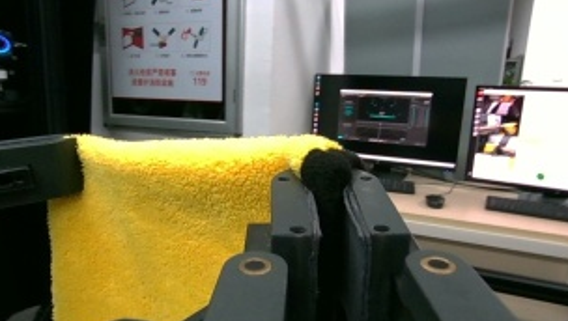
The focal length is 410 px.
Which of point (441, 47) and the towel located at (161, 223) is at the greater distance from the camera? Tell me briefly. Point (441, 47) is further away.
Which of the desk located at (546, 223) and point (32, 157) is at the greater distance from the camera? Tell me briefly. The desk located at (546, 223) is further away.
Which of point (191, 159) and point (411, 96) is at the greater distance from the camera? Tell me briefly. Point (411, 96) is further away.
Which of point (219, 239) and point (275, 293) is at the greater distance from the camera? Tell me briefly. Point (219, 239) is further away.
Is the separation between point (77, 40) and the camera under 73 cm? no
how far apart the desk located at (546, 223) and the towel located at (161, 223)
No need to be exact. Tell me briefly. It comes to 136 cm.
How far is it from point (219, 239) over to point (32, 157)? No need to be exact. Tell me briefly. About 9 cm apart.
